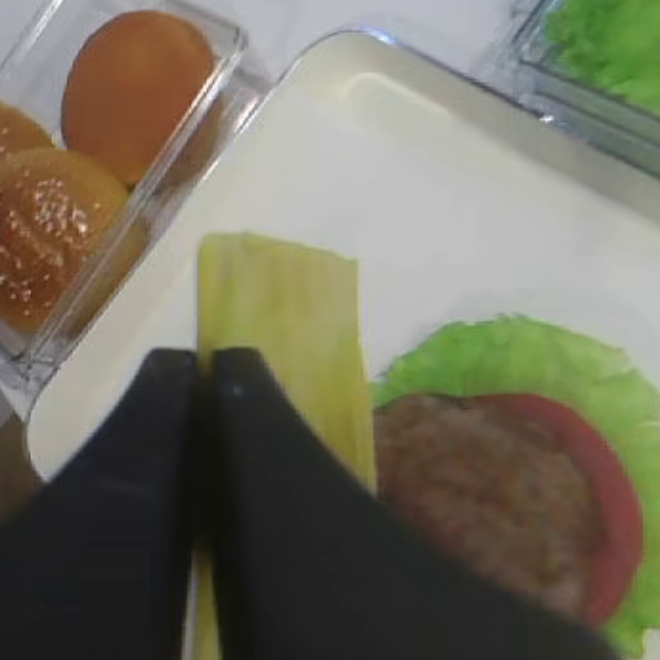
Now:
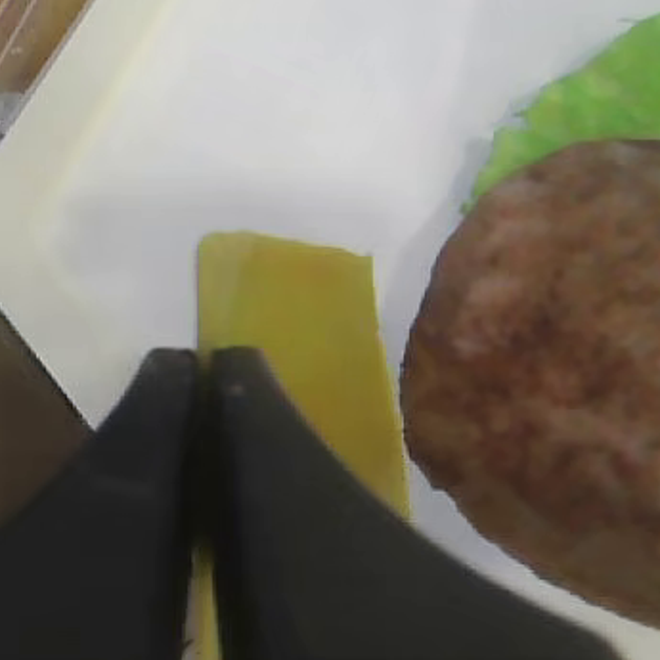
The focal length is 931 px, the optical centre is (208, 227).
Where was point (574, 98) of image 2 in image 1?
[411, 366]
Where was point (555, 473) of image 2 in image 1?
hidden
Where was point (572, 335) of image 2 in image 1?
[404, 506]
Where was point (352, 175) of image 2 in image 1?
hidden
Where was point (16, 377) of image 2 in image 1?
hidden
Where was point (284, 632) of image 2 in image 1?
on the gripper
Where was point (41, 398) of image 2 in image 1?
hidden
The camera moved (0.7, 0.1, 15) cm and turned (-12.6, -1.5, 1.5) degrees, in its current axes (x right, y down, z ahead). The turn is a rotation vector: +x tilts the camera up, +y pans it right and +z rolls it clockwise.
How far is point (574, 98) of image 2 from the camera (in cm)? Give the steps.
Same point in image 1: (411, 366)
Lens distortion: small
Corrected for the turn = (411, 366) rotated by (12.6, 1.5, -1.5) degrees = (436, 155)
Disparity in x = 436 − 574 = -138 px
Pixels from centre = 436 − 208 = 228 px
Depth = (focal length × move right − pixels from centre × move ahead) / disparity = (931 × 0.7 − 228 × 15) / (-138) = (651.7 − 3420) / (-138) = -2768.3 / (-138) = 20.1 cm
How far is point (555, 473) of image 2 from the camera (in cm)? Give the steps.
Same point in image 1: hidden, so can't triangulate
Depth by eye ≈ 17.8 cm
